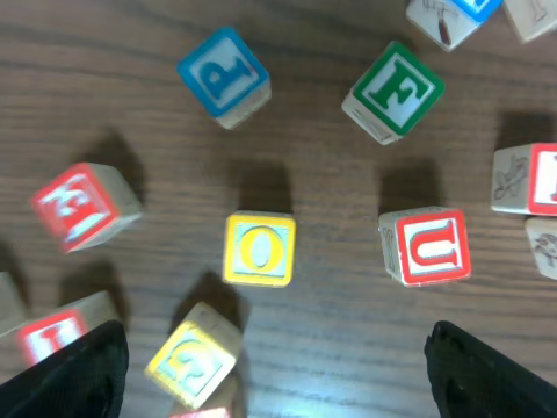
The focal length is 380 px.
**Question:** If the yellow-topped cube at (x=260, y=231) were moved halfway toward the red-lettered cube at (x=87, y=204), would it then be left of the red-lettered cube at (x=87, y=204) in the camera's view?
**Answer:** No.

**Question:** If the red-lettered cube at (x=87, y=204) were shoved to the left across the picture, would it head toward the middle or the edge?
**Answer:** The edge.

